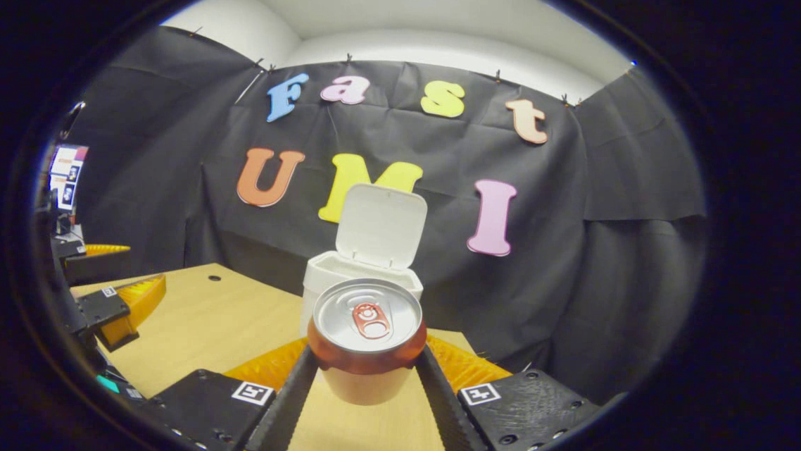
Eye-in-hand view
Q: Is the width of the lid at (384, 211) shorter than 110 millimetres? Return a boolean.
A: false
Q: Work out the camera-relative left/right, up/down and forward/back move that takes the can at (365, 326) to the spot where the lid at (384, 211) is. Use mm.
A: right 34 millimetres / up 113 millimetres / forward 398 millimetres
